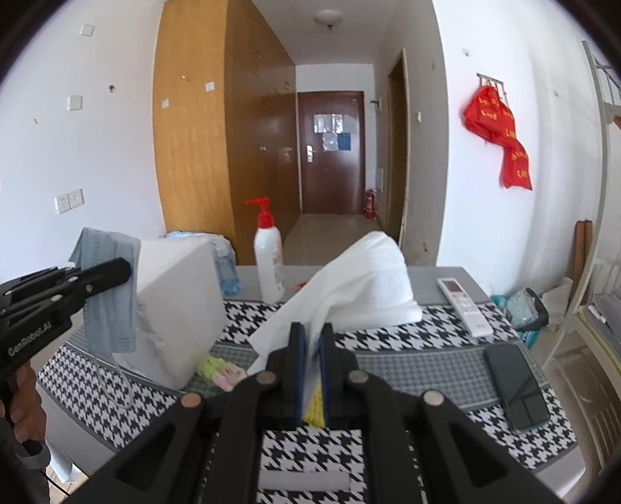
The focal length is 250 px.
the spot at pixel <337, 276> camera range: 0.5 ft
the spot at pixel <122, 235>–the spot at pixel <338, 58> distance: 13.1 ft
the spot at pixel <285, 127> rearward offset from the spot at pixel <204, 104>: 5.1 ft
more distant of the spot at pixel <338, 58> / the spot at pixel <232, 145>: the spot at pixel <338, 58>
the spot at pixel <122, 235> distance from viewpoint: 0.5 ft
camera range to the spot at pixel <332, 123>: 11.3 ft
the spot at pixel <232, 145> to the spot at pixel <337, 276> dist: 5.0 ft
